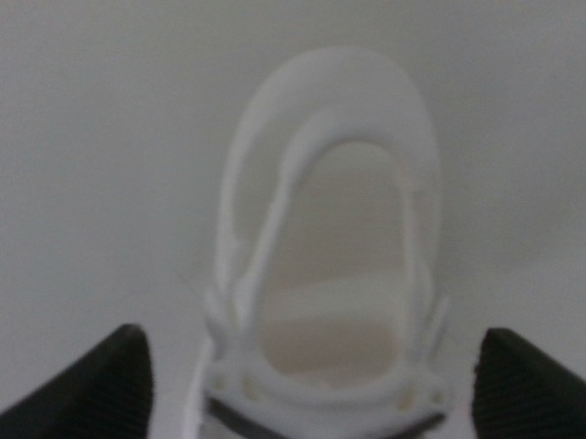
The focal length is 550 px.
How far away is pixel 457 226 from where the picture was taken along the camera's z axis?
0.523 feet

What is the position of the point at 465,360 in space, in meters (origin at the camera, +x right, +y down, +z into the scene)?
(0.052, 0.042, 0.167)

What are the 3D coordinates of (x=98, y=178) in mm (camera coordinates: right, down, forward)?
(-54, -11, 153)

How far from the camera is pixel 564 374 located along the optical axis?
0.096 m

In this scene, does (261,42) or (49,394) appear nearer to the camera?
(49,394)

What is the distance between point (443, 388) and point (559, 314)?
0.133 ft

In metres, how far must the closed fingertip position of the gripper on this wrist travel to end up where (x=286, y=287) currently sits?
0.045

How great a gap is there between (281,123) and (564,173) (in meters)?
0.081

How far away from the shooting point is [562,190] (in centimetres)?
15.8

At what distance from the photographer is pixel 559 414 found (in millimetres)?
88

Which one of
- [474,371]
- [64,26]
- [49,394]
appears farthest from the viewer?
[474,371]

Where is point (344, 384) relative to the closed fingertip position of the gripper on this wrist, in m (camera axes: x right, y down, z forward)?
(0.010, 0.016, 0.042)

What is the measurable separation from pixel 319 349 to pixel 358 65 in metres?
0.082

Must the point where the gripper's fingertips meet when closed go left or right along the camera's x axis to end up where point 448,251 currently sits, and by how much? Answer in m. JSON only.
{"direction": "right", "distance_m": 0.040}

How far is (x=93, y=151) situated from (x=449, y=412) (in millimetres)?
131

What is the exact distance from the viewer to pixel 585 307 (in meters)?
0.165

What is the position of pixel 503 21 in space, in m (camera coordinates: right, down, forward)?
(0.056, -0.053, 0.149)

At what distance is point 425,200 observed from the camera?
159 mm

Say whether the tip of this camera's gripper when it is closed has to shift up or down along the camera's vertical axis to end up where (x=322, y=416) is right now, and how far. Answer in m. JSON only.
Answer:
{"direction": "down", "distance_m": 0.025}

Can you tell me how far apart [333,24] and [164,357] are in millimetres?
107

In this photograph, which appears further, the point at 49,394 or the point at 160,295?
the point at 160,295

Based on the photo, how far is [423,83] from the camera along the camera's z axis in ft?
0.498

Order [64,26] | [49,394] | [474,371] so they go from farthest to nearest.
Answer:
[474,371], [64,26], [49,394]

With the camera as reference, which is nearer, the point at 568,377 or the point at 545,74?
the point at 568,377

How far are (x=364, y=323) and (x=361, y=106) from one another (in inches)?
2.45

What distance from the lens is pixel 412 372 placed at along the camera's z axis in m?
0.166

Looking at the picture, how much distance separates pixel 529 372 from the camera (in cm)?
9.7
